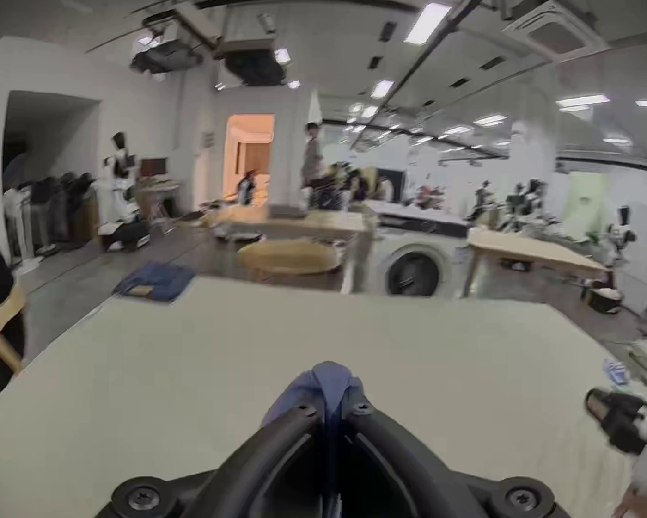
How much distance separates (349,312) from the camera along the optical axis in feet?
2.87

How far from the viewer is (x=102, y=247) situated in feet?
8.98

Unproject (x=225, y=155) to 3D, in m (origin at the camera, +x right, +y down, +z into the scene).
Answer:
(-2.365, -2.527, 5.835)

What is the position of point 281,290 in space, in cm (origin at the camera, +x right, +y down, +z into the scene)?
(-16.1, 12.0, 99.6)

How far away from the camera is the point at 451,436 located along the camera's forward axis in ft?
1.30

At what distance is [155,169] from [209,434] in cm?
537.3

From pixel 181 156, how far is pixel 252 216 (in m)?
4.86

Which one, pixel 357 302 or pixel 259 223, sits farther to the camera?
pixel 259 223

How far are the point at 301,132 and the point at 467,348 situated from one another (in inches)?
237.76

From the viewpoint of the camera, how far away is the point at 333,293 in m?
1.01

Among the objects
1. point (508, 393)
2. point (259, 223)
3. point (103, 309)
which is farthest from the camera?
point (259, 223)

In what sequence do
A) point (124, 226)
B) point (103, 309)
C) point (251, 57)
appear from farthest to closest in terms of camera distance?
point (251, 57) → point (124, 226) → point (103, 309)

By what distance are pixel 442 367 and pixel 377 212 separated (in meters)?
0.94

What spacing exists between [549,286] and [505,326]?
3.64 m

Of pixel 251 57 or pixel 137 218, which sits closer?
pixel 137 218

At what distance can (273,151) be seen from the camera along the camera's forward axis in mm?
5817

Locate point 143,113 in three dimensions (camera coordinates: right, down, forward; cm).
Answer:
(-360.1, -296.6, 397.3)

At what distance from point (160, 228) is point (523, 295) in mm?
5762

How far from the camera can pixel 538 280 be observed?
10.947 ft

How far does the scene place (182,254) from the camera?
2969mm

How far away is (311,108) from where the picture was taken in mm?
5619

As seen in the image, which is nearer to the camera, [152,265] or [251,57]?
[152,265]

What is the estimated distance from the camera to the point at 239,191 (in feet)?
10.74
